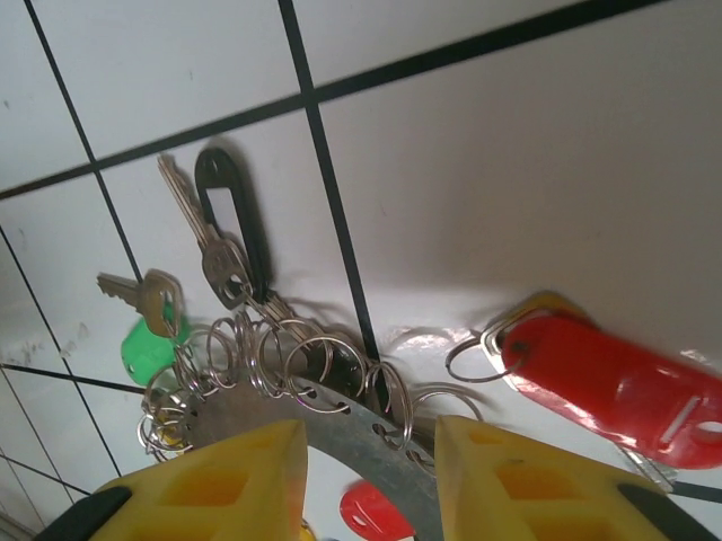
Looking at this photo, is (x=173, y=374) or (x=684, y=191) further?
(x=173, y=374)

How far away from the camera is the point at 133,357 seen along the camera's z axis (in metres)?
0.19

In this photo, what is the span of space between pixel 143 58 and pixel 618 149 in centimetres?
12.7

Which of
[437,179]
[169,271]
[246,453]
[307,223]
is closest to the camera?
[246,453]

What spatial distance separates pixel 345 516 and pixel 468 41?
6.07 inches

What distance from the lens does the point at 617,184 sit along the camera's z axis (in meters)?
0.08

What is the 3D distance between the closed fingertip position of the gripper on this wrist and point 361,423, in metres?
0.03

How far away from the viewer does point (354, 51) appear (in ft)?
0.32

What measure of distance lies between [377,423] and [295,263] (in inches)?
2.00

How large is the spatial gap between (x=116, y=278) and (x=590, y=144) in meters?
0.17

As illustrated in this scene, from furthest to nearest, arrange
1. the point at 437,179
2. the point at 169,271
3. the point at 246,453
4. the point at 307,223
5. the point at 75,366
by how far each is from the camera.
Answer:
the point at 75,366
the point at 169,271
the point at 307,223
the point at 437,179
the point at 246,453

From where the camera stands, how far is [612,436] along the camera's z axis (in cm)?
9.6

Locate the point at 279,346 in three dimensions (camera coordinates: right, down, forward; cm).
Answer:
(-2.6, 2.3, 14.3)

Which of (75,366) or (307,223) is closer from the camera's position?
(307,223)

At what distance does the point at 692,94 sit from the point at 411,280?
6.6 centimetres

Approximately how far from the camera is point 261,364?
5.73 inches

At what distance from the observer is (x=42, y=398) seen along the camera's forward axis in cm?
28.0

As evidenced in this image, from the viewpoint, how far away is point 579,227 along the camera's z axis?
0.09 m

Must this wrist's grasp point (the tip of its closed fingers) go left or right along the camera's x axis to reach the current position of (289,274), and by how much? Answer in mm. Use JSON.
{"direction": "left", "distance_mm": 23}

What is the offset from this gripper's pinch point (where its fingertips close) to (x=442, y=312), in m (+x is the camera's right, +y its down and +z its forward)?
(0.018, -0.025, 0.018)

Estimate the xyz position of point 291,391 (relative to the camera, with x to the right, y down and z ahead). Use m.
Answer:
(-0.021, 0.035, 0.135)

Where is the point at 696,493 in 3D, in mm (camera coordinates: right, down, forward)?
(73, 48, 97)

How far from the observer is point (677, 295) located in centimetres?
8.4

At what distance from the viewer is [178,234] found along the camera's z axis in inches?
5.96

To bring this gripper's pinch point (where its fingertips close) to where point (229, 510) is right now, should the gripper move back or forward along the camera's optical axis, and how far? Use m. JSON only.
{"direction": "back", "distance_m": 0.034}

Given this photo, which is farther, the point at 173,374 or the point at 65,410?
the point at 65,410

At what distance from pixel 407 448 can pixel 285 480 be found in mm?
57
